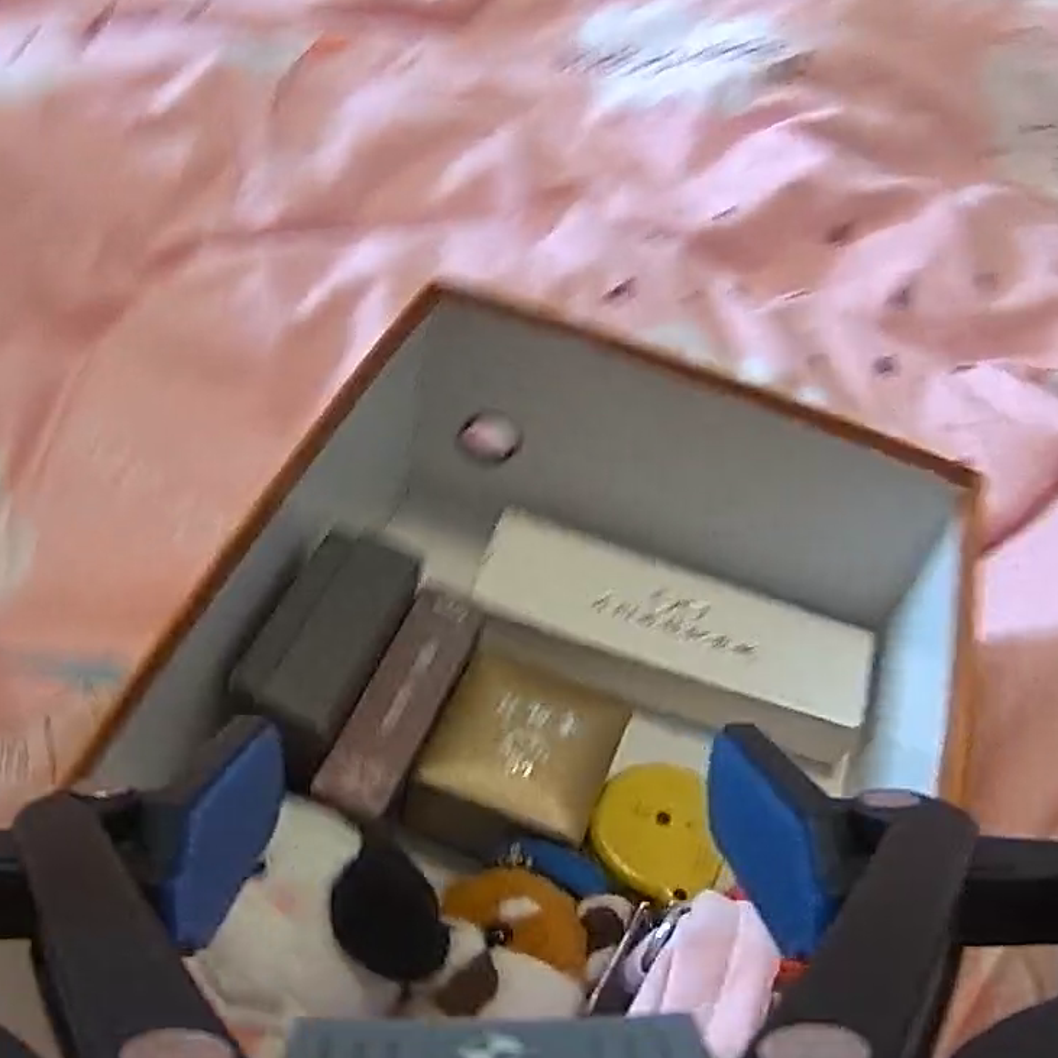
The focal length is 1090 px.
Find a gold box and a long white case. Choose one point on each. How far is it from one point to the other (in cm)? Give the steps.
Gold box: at (527, 744), depth ≈ 34.8 cm
Long white case: at (678, 617), depth ≈ 41.3 cm
Gap in the image plane ≈ 6.9 cm
Depth gap = 41.3 − 34.8 = 6.5 cm
Total distance = √(gap in the image plane² + depth gap²) = √(6.9² + 6.5²) = 9.5 cm
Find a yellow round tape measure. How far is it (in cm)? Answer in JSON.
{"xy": [654, 827], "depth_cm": 35.6}
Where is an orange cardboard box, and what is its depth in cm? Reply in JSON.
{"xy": [961, 610], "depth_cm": 32.6}
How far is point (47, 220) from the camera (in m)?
0.483
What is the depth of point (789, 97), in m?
0.658
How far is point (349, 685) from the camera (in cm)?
32.4
